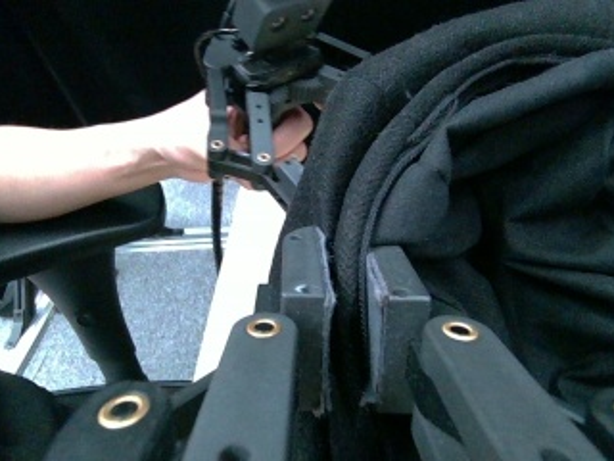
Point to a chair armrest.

(33, 246)

